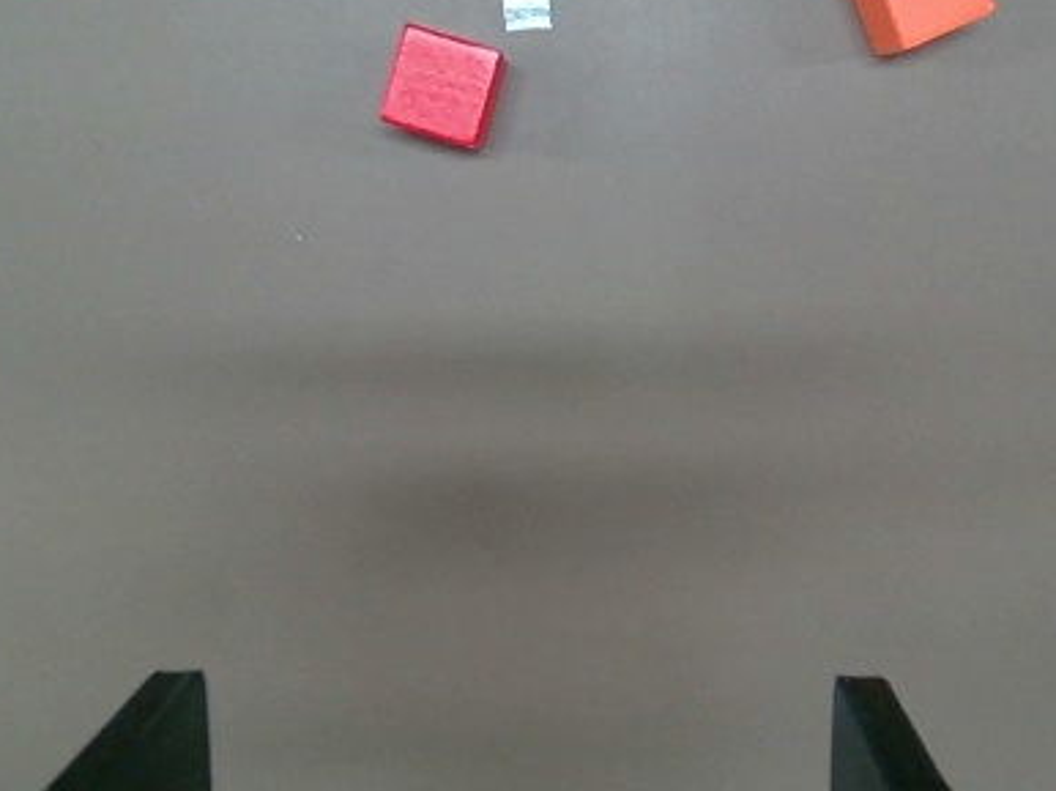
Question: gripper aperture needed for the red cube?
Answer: ~53 mm

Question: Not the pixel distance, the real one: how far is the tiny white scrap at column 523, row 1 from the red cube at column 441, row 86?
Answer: ~74 mm

